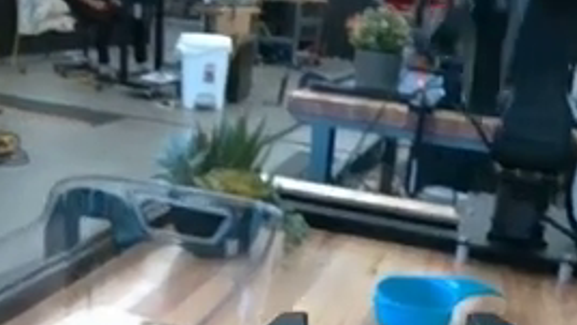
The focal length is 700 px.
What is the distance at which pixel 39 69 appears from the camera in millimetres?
5652

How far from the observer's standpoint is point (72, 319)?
1.754ft

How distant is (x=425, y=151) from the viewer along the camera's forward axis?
186.4 centimetres

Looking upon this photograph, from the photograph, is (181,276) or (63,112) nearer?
(181,276)

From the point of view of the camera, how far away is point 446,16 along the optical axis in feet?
1.46

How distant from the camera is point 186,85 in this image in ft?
17.36

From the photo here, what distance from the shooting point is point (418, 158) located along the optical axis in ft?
6.18

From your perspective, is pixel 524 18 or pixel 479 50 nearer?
pixel 524 18

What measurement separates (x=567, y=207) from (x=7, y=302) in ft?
1.81

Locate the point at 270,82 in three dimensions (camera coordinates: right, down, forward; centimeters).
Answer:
(-12.8, -58.9, 536.8)

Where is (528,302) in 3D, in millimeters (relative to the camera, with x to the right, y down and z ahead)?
(227, 132, 637)

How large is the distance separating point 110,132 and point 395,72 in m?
3.35

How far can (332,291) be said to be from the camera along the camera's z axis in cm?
62.5

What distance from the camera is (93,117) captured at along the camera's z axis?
529.2cm

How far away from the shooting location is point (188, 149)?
69.9 cm

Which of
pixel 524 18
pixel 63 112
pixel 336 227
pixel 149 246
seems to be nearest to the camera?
pixel 524 18

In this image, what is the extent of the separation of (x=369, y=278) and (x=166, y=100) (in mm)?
5128

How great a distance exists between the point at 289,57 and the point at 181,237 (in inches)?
183.97

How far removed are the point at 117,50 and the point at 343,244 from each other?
4994 millimetres

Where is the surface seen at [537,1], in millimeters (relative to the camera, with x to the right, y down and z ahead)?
(137, -88, 383)

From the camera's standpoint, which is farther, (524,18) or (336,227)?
(336,227)

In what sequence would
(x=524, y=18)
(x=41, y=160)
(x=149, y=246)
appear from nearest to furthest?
(x=524, y=18), (x=149, y=246), (x=41, y=160)

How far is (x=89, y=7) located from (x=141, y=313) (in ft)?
15.98
